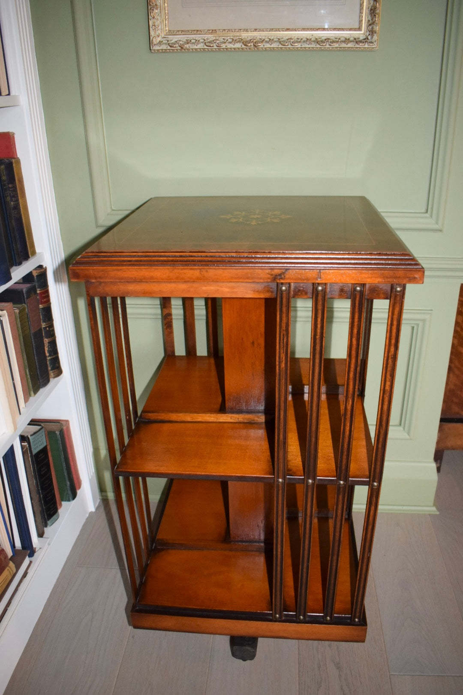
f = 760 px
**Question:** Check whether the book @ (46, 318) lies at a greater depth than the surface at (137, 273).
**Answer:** Yes

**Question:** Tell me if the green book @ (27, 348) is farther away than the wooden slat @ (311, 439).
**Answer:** Yes

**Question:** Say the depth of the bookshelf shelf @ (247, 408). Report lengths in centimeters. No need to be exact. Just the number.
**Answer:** 148

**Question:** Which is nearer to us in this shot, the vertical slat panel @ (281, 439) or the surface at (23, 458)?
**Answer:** vertical slat panel @ (281, 439)

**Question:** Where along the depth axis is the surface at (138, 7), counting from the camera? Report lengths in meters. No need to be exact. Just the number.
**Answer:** 1.53

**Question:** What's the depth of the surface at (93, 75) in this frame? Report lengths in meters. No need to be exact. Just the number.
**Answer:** 1.58

